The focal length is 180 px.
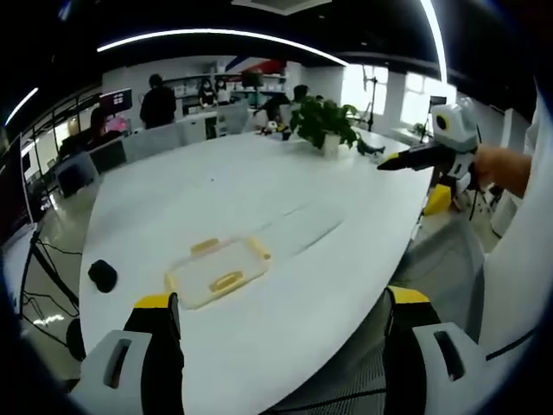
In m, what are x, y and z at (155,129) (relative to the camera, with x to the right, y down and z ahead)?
(-0.765, -0.479, 0.841)

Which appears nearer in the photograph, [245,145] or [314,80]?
[245,145]

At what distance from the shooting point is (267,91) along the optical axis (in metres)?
4.864

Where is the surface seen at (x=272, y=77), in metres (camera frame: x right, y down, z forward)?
(-0.277, -4.119, 4.708)

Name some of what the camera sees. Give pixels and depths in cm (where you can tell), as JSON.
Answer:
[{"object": "potted plant", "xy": [327, 125], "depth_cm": 77.0}, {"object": "white table", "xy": [259, 186], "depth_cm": 57.8}, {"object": "flat clear lid", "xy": [298, 226]}, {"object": "clear plastic container", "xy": [218, 272]}]

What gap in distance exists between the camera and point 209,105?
11.716 ft

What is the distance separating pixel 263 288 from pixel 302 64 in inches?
283.38

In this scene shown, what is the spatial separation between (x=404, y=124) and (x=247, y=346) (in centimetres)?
602.0

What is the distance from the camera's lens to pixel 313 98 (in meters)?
0.803

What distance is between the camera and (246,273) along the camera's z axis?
1.028ft

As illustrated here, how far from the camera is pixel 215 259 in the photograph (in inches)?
13.15

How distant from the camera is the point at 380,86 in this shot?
415.8 centimetres

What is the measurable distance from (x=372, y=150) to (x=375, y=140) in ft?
1.965

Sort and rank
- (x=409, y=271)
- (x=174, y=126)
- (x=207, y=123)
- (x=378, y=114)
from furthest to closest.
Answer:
(x=378, y=114) > (x=207, y=123) > (x=174, y=126) > (x=409, y=271)

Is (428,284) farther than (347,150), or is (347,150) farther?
(347,150)

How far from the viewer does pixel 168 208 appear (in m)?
0.459

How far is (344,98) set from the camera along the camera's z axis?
4864mm

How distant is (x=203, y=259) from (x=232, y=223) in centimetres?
12.2
